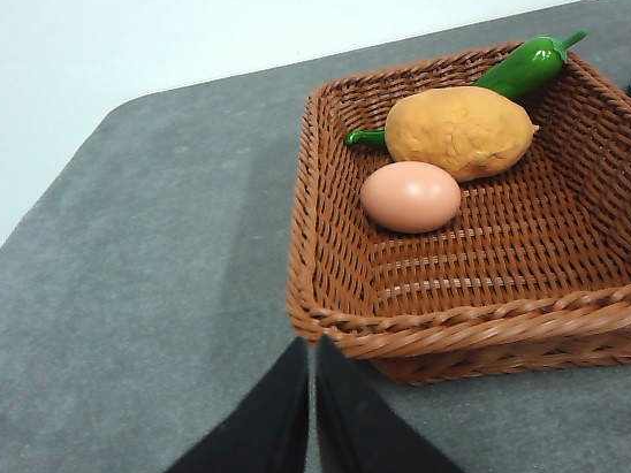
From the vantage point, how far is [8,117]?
73.0 cm

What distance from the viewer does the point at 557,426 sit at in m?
0.218

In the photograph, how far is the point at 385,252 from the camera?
1.030 ft

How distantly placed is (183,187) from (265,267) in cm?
16.1

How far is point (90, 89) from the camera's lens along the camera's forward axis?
0.710 metres

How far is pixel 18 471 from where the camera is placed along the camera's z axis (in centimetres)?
25.4

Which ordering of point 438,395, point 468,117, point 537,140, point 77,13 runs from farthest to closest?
1. point 77,13
2. point 537,140
3. point 468,117
4. point 438,395

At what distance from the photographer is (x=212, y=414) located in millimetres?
258

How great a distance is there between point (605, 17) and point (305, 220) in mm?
528

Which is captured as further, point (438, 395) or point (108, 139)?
point (108, 139)

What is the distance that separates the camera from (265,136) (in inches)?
20.54

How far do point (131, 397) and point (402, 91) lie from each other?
30.0 cm

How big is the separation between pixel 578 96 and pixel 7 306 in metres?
0.411

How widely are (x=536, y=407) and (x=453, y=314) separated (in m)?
0.070

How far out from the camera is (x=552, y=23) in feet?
2.031

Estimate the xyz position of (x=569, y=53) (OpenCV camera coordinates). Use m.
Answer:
(0.177, -0.128, 0.365)

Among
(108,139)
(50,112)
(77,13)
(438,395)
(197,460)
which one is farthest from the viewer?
(50,112)

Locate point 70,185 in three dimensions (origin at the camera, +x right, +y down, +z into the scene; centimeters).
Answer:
(-24.1, -5.0, 51.4)

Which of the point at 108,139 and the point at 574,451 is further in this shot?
the point at 108,139

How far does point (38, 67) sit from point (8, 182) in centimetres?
19.5

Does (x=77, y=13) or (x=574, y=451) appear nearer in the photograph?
(x=574, y=451)

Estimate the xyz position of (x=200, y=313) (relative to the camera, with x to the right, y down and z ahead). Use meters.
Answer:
(-0.070, 0.047, 0.321)

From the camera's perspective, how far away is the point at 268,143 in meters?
0.506
